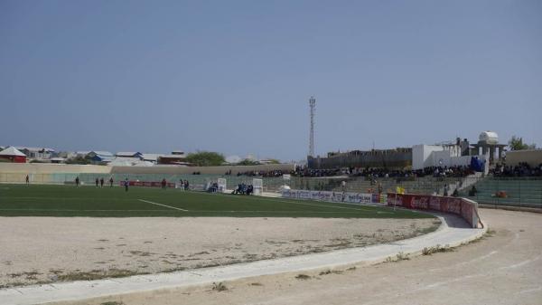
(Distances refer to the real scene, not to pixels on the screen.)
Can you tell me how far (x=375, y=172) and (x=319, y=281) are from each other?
56497 millimetres

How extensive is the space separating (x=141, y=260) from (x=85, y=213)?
54.9 ft

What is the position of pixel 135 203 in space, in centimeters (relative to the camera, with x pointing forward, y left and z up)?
(4069, 968, -363)

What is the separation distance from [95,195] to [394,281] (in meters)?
42.0

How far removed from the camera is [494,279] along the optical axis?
1234 cm

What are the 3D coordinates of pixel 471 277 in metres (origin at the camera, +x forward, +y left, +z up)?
(12.53, -4.42, -2.75)

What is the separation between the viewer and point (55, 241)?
1761cm

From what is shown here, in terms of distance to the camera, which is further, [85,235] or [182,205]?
[182,205]

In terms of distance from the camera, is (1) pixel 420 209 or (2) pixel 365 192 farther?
(2) pixel 365 192

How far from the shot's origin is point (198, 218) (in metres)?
28.6

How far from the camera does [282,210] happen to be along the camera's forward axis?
37.6m

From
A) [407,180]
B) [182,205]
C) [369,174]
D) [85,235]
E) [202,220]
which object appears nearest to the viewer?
[85,235]

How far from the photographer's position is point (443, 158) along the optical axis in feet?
204

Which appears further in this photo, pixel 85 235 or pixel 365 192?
pixel 365 192

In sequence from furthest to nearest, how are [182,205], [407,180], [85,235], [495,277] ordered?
[407,180] > [182,205] > [85,235] > [495,277]

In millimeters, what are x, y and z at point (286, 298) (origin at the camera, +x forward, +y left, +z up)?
(10273, -286, -2632)

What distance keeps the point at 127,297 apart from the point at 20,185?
7134cm

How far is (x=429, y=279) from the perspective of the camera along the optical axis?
40.2 ft

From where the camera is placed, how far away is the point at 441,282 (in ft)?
38.8

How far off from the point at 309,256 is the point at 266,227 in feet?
31.6

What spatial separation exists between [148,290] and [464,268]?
779cm

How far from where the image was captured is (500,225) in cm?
2677

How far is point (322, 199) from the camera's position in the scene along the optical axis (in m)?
55.6
